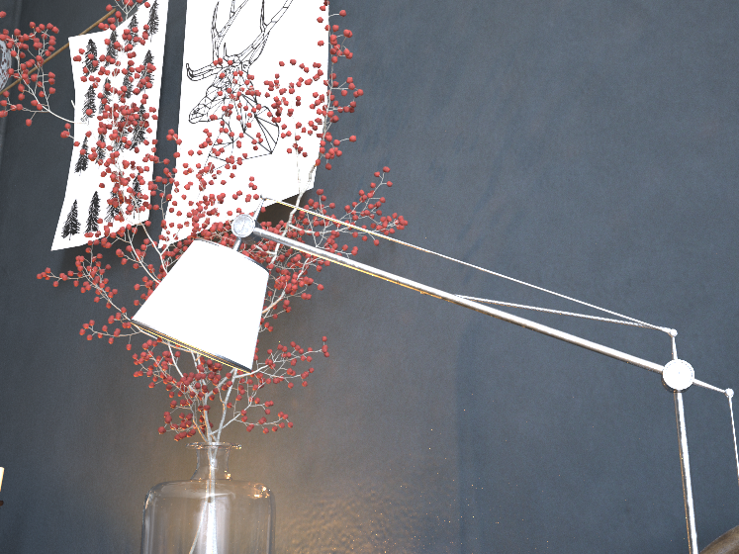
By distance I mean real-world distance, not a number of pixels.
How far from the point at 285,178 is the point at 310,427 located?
0.42 metres

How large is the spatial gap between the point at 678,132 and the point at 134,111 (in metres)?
0.71

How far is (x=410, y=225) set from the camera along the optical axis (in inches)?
54.8

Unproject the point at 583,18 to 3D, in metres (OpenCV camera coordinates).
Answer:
(0.30, -0.36, 1.23)

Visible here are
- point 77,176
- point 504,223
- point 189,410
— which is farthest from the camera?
point 77,176

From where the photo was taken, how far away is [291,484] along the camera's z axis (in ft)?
4.82

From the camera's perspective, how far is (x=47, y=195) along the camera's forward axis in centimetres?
244

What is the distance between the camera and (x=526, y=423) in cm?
116

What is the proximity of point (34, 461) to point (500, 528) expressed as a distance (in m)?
1.43

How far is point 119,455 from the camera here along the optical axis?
189 cm

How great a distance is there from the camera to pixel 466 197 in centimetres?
132

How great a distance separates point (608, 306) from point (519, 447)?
22 centimetres

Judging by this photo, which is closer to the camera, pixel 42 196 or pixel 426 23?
pixel 426 23

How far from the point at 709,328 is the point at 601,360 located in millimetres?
143

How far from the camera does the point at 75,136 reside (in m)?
2.15

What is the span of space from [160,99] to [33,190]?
2.22 ft

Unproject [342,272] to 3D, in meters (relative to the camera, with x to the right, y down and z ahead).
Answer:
(-0.05, -0.01, 1.48)

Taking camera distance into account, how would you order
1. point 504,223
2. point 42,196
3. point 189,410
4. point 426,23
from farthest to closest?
1. point 42,196
2. point 189,410
3. point 426,23
4. point 504,223

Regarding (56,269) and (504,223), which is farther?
(56,269)

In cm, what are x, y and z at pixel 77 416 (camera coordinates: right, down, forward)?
(-68, 33, 206)

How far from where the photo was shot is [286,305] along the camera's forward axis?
3.89 ft

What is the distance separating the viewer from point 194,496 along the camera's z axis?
1.13 m
